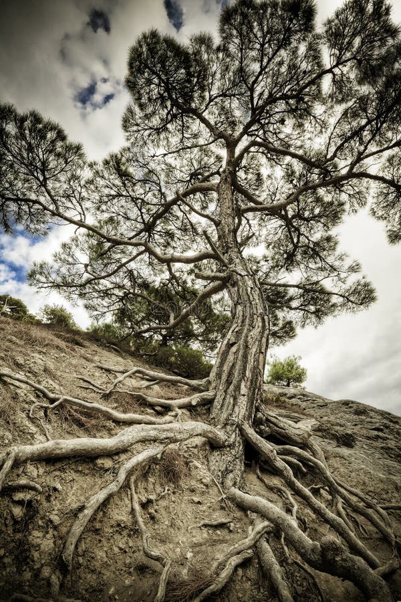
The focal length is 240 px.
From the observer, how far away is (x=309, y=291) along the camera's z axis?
18.2 feet

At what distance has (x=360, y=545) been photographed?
1.76 metres

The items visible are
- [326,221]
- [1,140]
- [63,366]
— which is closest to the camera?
[63,366]

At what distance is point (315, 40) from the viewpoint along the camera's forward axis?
439cm

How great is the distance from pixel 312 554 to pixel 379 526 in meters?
1.54

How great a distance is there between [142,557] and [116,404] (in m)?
1.48

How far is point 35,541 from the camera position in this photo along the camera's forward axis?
1.28 metres

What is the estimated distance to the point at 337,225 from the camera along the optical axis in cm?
549

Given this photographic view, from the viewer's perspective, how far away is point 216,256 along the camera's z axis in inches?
160

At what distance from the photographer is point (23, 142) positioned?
420 centimetres

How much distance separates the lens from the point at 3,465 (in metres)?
1.36

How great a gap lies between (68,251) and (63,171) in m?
1.63

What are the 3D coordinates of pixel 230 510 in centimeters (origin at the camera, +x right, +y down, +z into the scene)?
(25, 175, 202)

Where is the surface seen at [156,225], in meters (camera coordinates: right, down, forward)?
(-1.06, -1.81, 5.77)

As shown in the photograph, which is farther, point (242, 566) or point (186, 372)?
point (186, 372)

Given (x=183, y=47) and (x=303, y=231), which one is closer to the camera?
(x=183, y=47)

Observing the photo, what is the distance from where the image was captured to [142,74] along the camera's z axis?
179 inches

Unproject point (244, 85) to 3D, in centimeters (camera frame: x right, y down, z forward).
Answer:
(91, -443, 497)

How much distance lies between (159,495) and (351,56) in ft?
23.3

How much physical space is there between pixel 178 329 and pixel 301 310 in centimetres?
310

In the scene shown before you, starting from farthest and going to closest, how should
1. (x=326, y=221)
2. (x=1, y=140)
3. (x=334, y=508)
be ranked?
(x=326, y=221) → (x=1, y=140) → (x=334, y=508)

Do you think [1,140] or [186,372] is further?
[186,372]

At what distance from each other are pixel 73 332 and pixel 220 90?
19.8 feet
